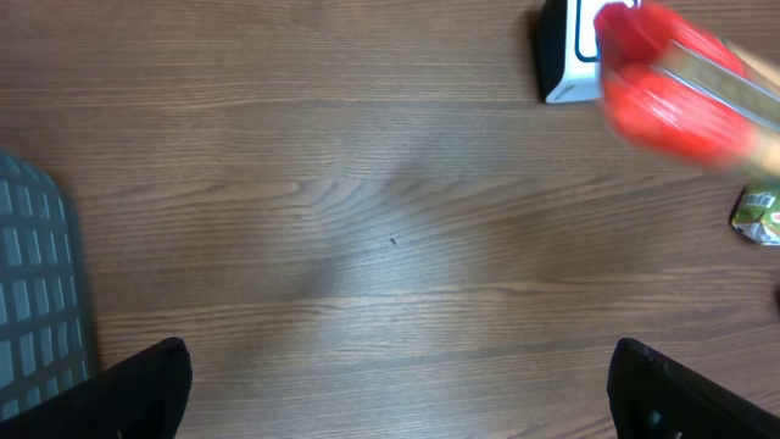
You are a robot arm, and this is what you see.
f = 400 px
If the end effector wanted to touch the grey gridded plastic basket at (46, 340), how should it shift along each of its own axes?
left 9.8 in, down 5.1 in, forward 5.7 in
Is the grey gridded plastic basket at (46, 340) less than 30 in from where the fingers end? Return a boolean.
true
